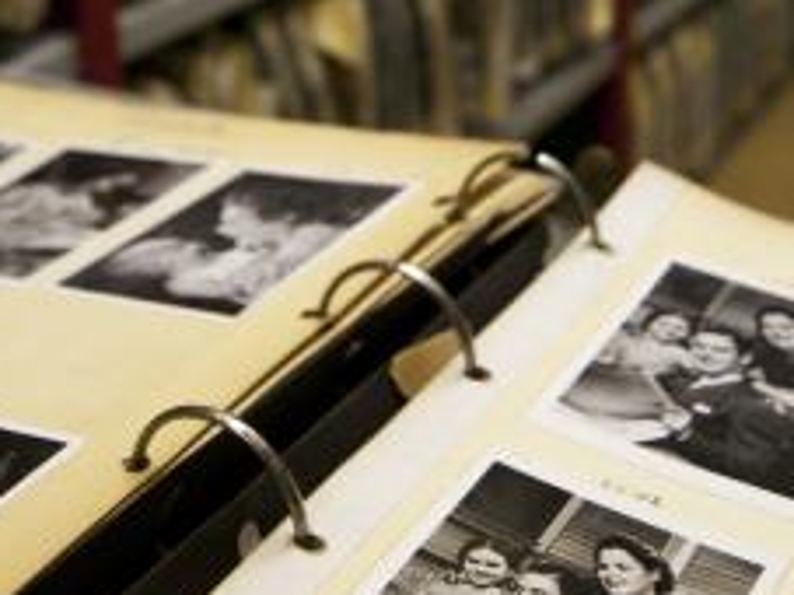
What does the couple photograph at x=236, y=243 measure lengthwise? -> about 7 centimeters
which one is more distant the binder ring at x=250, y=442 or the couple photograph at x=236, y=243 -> the couple photograph
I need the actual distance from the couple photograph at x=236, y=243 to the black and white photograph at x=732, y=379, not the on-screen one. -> about 11 centimeters
